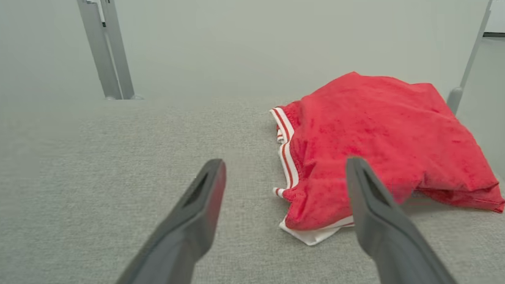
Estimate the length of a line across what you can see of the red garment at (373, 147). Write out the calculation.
Physical span ~ 19.8 cm
Endpoints: (280, 156), (472, 138)
Span in the image = sqrt((472 - 280)**2 + (156 - 138)**2) = 193 px
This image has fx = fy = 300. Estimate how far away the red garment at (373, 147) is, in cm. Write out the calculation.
Depth = focal length * physical span / span in the image = 300 * 19.8 / 193 = 30.8 cm
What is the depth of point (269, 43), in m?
0.784
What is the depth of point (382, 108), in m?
0.294
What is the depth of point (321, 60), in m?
0.829
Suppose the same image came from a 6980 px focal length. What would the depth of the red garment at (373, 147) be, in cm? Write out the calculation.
Depth = focal length * physical span / span in the image = 6980 * 19.8 / 193 = 716.1 cm
